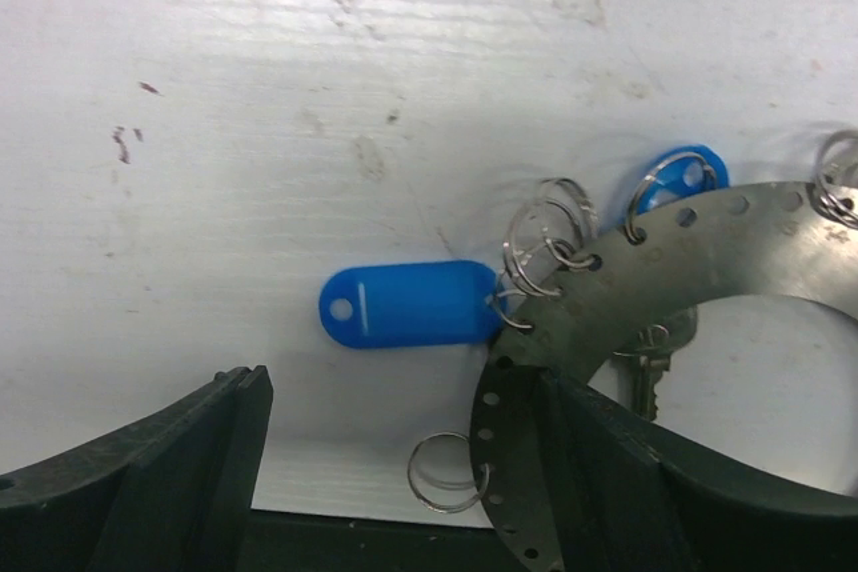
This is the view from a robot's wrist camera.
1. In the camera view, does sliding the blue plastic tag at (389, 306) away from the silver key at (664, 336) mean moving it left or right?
left
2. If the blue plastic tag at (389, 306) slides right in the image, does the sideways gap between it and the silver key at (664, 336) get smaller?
yes
